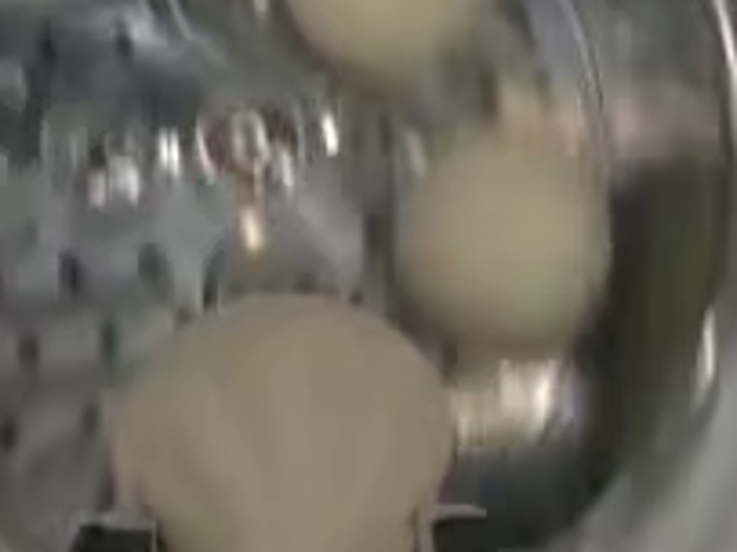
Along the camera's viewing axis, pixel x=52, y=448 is 34 cm out.
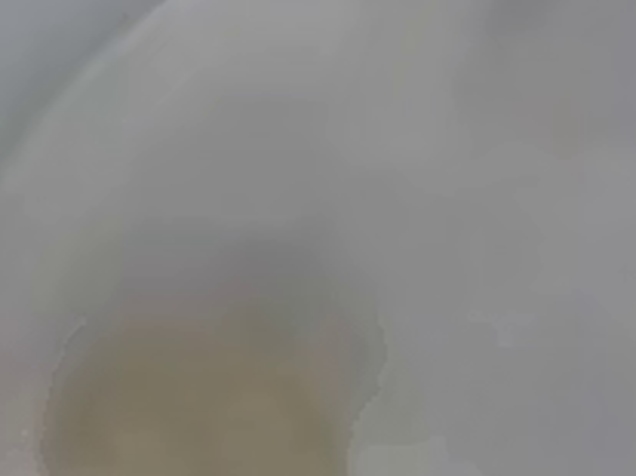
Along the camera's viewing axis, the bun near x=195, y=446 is 26 cm out.
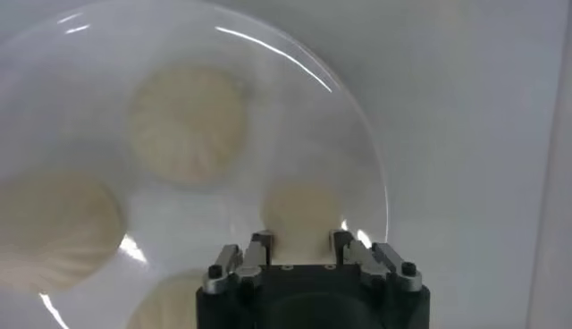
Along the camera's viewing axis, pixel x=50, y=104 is 22 cm out.
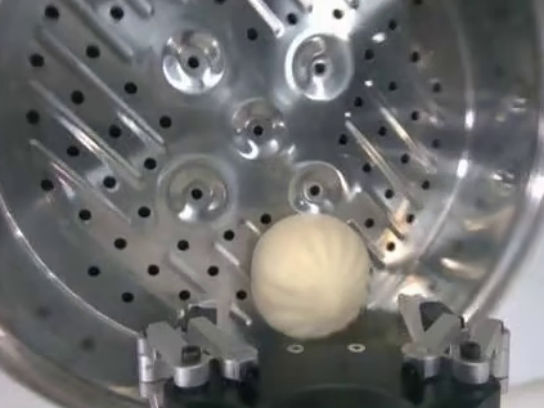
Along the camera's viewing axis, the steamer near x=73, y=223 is 24 cm out.
